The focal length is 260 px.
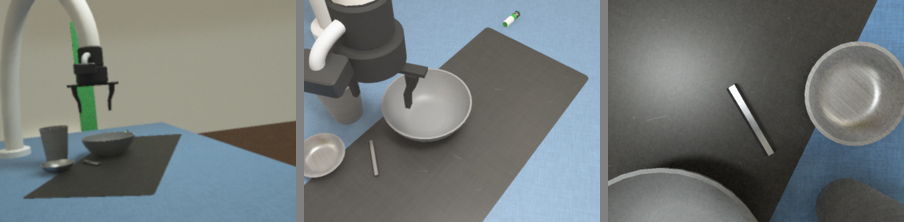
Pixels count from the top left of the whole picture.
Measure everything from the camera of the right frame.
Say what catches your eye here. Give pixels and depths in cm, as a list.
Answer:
- cup (879,218): 14.5 cm

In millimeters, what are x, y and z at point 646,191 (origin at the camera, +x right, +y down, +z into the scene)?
(-87, 64, 207)

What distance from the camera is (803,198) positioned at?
226mm

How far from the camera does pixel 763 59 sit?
8.34 inches

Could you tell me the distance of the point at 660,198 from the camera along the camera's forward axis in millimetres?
215

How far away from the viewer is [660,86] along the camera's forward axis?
0.211 m

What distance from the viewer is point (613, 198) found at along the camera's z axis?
192 mm

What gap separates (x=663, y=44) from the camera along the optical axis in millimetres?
207

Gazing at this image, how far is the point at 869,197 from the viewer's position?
0.174 meters

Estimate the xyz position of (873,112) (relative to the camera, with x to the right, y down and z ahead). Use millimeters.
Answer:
(93, 1, 214)

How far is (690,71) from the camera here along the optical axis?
8.28 inches
